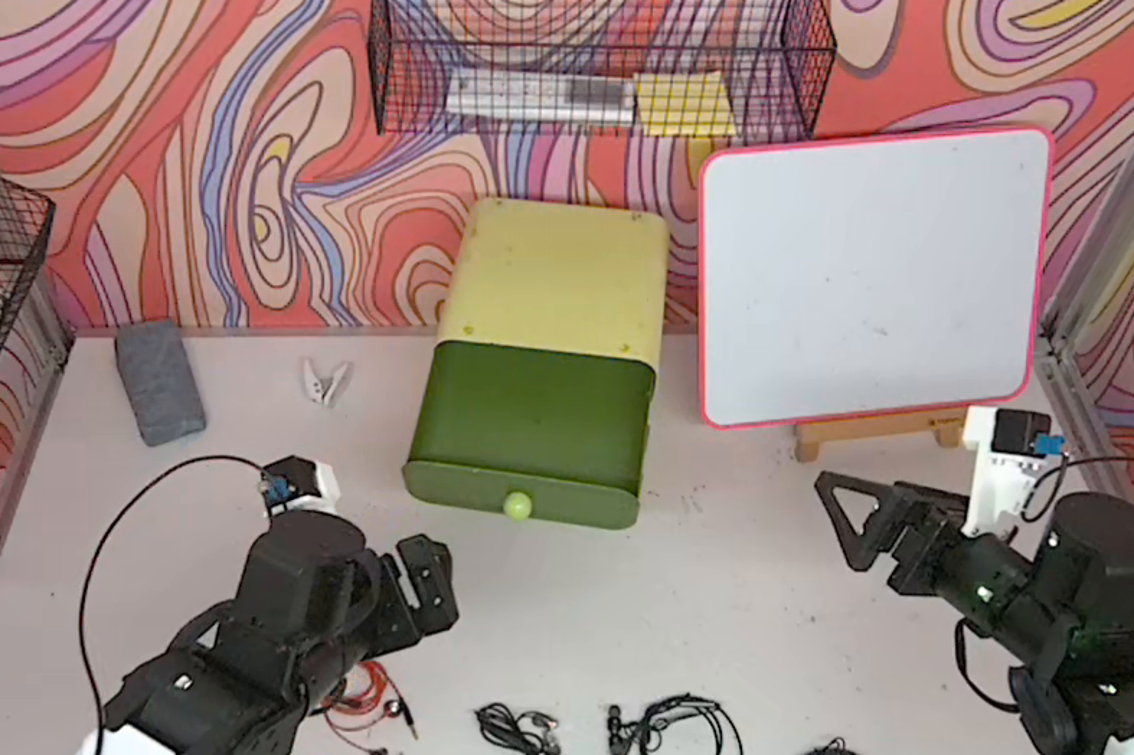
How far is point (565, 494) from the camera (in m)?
0.85
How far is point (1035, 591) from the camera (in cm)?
65.9
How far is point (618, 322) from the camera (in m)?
0.92
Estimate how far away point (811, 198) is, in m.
0.99
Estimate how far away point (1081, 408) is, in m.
1.22
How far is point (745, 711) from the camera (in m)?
0.93
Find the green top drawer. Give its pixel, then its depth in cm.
(538, 431), 94.0 cm
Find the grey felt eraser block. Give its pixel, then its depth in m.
(153, 358), 1.166 m
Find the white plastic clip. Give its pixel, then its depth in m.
(316, 391), 1.142 m
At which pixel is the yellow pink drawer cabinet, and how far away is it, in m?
(536, 273), 0.973 m
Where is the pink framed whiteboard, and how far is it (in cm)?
(860, 275), 102.7 cm
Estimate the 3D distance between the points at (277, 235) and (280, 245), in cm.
1.2
